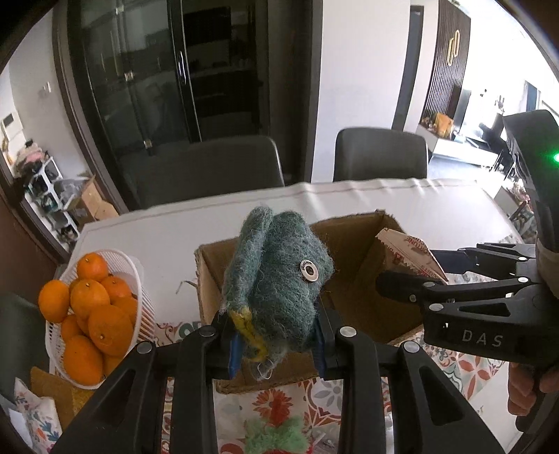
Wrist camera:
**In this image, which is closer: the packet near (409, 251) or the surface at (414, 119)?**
It's the packet near (409, 251).

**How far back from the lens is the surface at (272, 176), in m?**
Approximately 0.502 m.

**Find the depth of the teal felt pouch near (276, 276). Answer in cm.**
The camera is 8.9 cm from the teal felt pouch near (276, 276).

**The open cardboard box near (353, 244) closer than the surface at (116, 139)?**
yes

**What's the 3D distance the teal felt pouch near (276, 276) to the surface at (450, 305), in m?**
It's about 0.082 m.

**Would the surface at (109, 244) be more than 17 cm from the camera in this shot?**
yes

